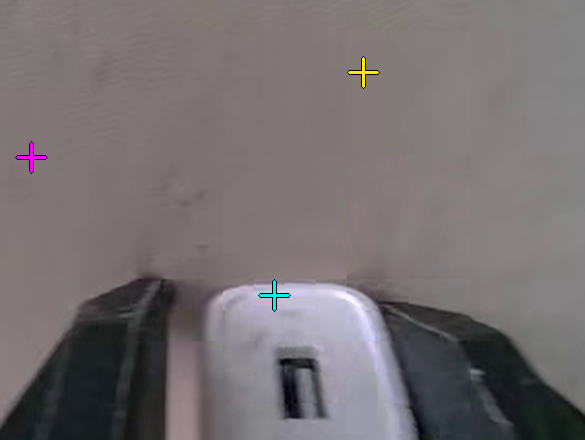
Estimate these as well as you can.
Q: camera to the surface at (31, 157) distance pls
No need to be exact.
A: About 4 inches
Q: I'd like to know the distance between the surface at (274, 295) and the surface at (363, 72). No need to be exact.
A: About 1 inch
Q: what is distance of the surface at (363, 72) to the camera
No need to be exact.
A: About 4 inches
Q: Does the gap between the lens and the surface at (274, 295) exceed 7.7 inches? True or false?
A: False
